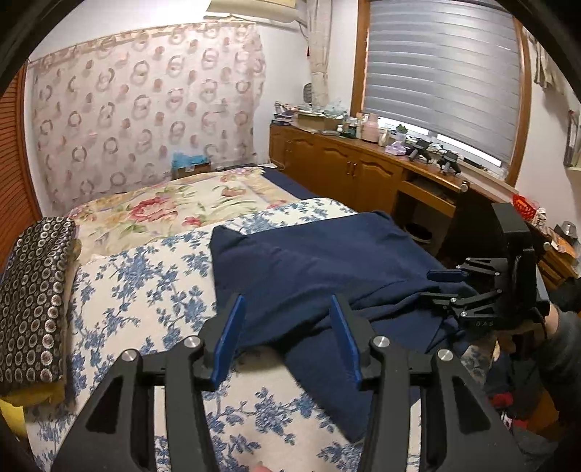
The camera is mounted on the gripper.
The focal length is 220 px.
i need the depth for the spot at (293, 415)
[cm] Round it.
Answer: 16 cm
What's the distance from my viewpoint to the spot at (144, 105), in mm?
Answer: 1329 mm
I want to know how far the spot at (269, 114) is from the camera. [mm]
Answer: 2082 mm
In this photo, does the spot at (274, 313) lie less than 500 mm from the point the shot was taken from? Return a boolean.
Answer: true
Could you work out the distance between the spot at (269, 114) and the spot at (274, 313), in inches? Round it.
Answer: 92 in
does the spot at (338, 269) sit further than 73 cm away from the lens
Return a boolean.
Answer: false
